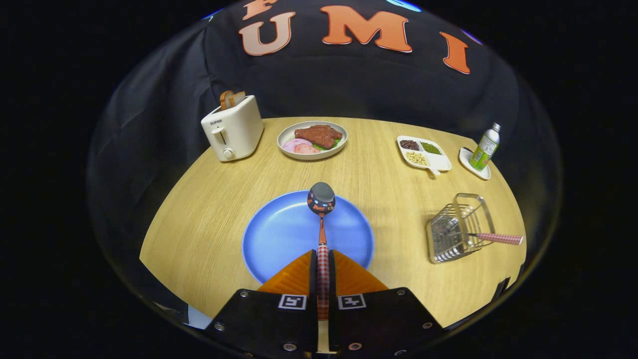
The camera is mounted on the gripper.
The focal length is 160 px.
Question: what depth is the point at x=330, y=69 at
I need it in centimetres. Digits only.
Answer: 48.5

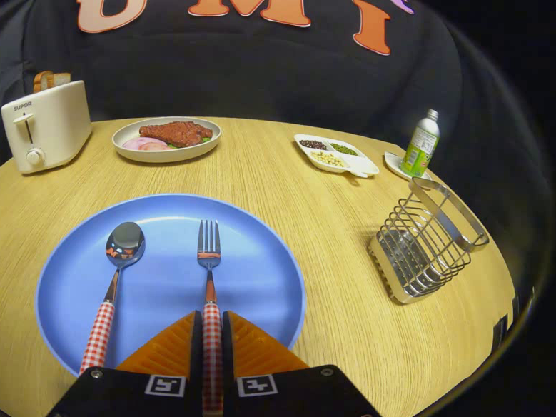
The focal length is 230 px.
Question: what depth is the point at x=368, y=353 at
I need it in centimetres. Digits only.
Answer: 15.3

